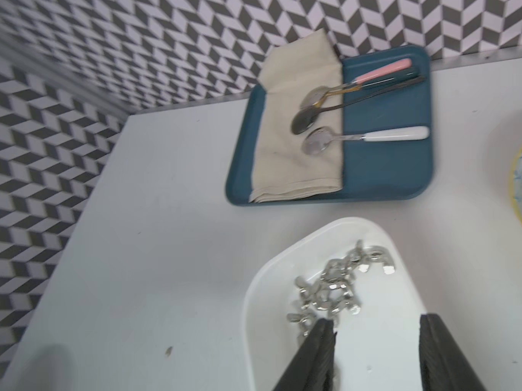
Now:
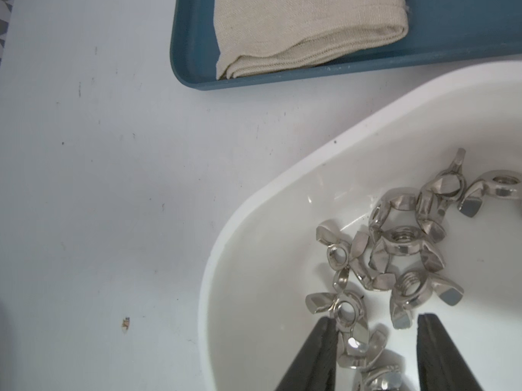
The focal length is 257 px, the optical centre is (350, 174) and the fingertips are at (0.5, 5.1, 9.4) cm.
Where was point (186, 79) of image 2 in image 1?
[231, 200]
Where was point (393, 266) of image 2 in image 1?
[330, 297]
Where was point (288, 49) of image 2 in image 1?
[288, 192]
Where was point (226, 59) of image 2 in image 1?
[256, 193]
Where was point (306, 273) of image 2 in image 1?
[287, 305]
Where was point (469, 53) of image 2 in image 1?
[364, 199]
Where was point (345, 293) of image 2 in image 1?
[307, 313]
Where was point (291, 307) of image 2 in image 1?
[277, 319]
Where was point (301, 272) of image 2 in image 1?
[284, 305]
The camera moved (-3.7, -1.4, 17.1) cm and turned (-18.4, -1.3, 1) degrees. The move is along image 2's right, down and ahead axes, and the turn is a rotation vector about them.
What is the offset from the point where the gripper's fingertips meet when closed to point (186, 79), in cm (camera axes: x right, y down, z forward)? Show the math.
Match in image 1: (231, 200)
Lens distortion: small
Without the rotation = (231, 200) rotated by (18.4, 1.3, -1) degrees = (236, 119)
Disparity in x = 236 - 186 = 50 px
Pixels from centre = 236 - 350 = -114 px
Depth = (focal length * move right - pixels from centre * move ahead) / disparity = (257 * (-3.7) - (-114) * 17.1) / 50 = (-950.9 - (-1949.4)) / 50 = 998.5 / 50 = 20.0 cm
Right of the camera ≈ -12.9 cm
Down from the camera ≈ -7.0 cm
From the fingertips = (right, down, depth) - fingertips = (-12.9, -7.0, 20.0) - (0.5, 5.1, 9.4) = (-13.4, -12.1, 10.6) cm
Between the fingers? no
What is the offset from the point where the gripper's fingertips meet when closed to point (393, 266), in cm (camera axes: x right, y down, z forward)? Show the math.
Match in image 1: (330, 297)
Lens distortion: small, but non-square pixels can throw off triangulation
Estimated depth ≈ 13.9 cm
Right of the camera ≈ 2.3 cm
Down from the camera ≈ 4.6 cm
From the fingertips = (right, down, depth) - fingertips = (2.3, 4.6, 13.9) - (0.5, 5.1, 9.4) = (1.8, -0.5, 4.5) cm
Between the fingers? no
